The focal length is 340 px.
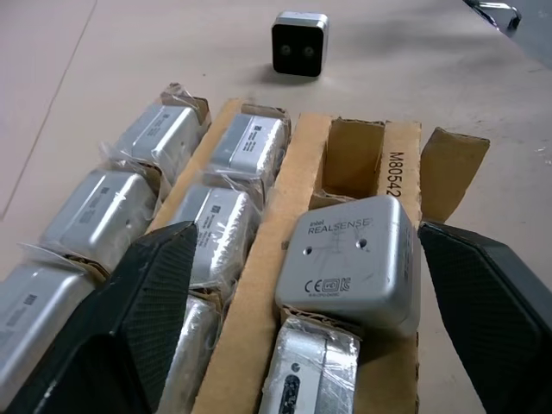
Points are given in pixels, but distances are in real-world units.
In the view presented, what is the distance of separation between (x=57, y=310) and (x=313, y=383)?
80 millimetres

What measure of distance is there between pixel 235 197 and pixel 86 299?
0.223 ft

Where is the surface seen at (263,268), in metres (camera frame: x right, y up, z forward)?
(-0.005, -0.021, 0.117)

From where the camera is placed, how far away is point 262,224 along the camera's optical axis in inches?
5.12

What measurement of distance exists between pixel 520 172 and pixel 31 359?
0.230m

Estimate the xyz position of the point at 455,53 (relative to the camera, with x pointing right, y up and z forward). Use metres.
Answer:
(0.144, 0.125, 0.268)

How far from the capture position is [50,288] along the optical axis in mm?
103

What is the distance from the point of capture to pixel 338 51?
276 millimetres

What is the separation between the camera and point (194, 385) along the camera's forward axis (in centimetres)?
9.3

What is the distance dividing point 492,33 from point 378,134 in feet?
0.752

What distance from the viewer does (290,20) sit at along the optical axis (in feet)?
0.784

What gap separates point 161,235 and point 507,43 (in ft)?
1.069

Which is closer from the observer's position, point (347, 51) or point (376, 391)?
point (376, 391)

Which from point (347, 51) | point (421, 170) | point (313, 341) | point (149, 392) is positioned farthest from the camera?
point (347, 51)

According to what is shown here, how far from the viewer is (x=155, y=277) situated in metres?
0.070

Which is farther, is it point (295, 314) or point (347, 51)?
point (347, 51)

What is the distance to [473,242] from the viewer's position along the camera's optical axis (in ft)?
0.250

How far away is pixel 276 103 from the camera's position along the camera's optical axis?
0.767 feet

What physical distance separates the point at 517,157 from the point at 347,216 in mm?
140

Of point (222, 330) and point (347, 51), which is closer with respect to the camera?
point (222, 330)

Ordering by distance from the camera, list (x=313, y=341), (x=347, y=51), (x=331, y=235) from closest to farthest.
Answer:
(x=313, y=341), (x=331, y=235), (x=347, y=51)

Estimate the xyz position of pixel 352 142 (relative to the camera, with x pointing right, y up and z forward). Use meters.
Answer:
(0.035, 0.031, 0.159)

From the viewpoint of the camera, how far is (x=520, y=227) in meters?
0.159
